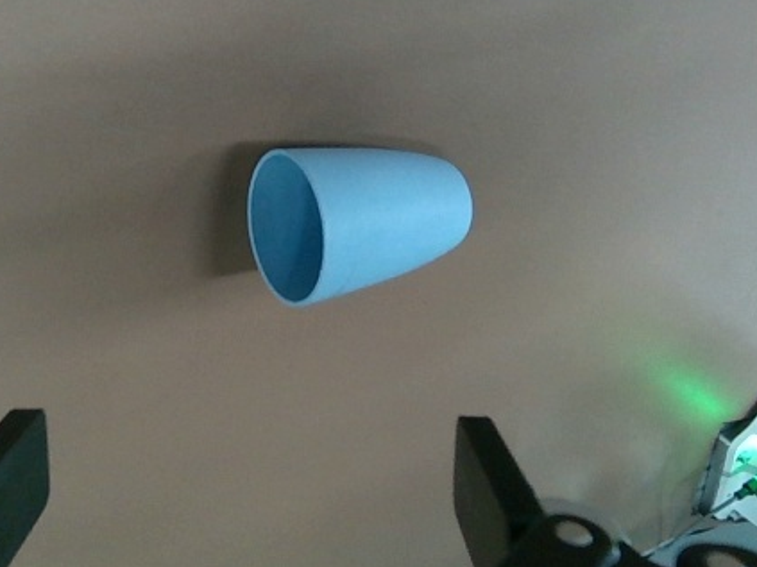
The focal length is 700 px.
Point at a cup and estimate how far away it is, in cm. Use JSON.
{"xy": [358, 226], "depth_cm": 32.0}
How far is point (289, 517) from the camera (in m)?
0.510
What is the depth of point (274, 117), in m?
0.360
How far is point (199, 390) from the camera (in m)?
0.417
